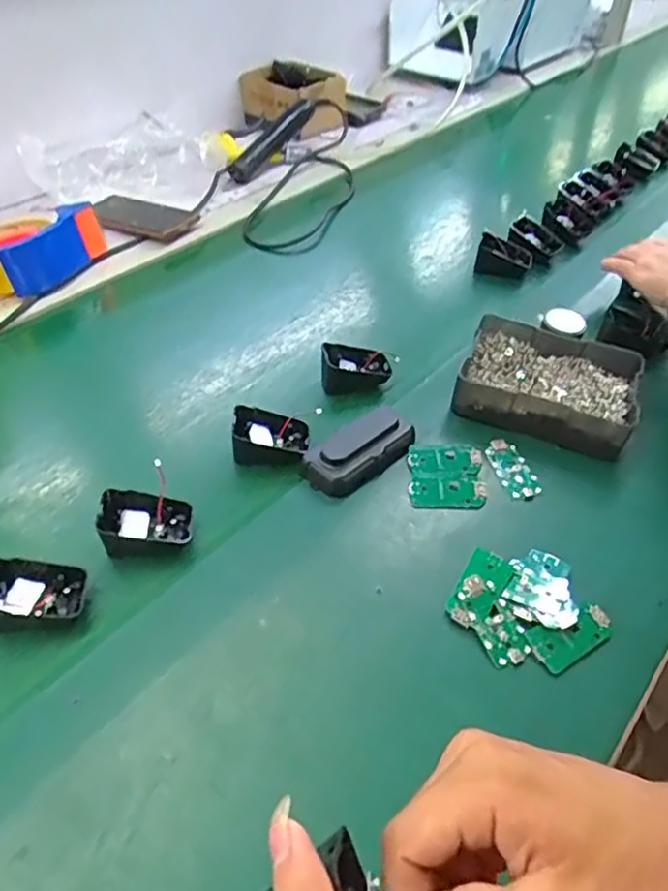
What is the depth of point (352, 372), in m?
0.628
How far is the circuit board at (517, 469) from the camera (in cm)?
56.5
